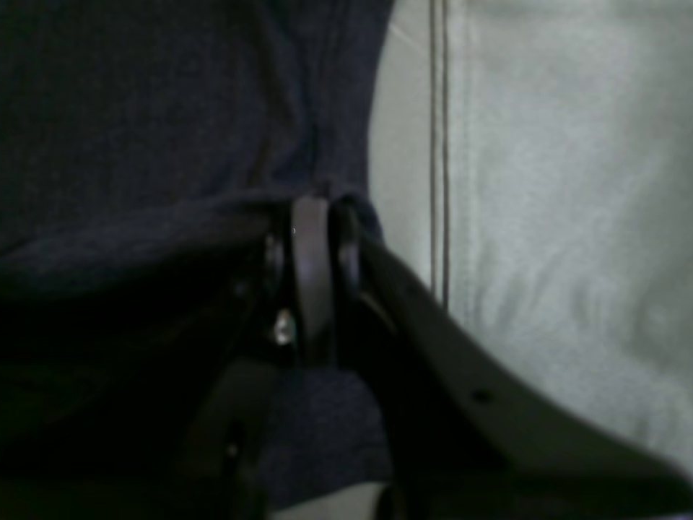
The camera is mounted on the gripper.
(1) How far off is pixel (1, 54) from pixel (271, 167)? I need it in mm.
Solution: 119 mm
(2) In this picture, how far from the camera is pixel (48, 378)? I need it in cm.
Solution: 14.3 cm
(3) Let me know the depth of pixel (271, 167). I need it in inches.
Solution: 6.1 in
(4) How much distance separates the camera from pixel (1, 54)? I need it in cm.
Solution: 15.0 cm
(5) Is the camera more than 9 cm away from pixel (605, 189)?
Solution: yes
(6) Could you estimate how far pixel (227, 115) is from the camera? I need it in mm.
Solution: 157 mm
